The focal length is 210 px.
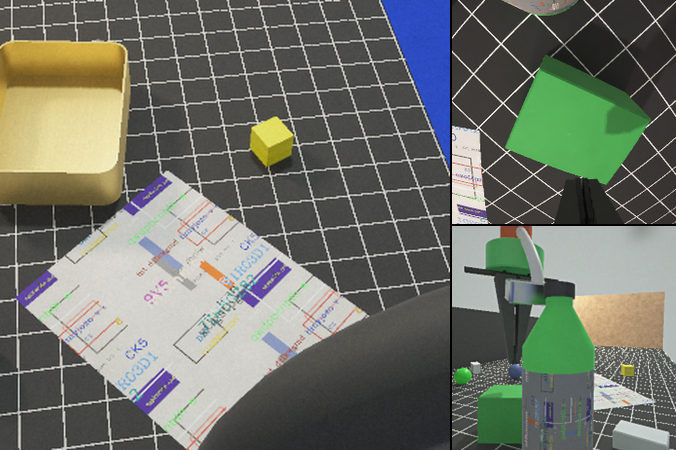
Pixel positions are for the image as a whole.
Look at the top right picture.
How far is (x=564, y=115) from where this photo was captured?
0.418 ft

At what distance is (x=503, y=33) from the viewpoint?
0.540ft

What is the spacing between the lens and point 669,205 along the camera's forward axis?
0.255 metres

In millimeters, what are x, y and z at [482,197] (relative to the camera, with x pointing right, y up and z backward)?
(-98, -107, -235)

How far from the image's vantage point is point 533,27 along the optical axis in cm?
16.4

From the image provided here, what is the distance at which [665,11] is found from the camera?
0.524 feet

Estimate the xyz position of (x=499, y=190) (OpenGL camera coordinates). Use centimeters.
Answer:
(-7.4, -9.3, -23.0)

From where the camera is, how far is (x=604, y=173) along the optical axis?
146mm

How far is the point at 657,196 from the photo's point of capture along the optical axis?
24.4cm

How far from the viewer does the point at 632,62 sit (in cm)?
17.8

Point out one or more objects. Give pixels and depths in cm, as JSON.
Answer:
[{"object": "block", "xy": [577, 123], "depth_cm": 13.0}]
